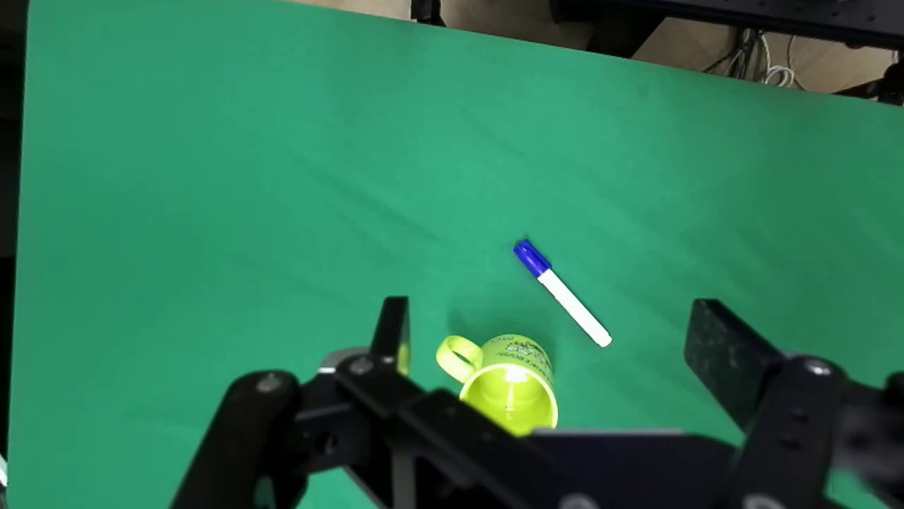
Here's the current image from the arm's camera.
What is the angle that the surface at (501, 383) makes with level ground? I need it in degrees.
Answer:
7 deg
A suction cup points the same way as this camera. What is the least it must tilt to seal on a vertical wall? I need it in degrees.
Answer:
77 deg
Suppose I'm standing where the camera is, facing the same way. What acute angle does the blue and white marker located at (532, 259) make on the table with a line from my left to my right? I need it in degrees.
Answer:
47 deg
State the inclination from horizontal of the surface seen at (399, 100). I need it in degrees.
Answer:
0 deg
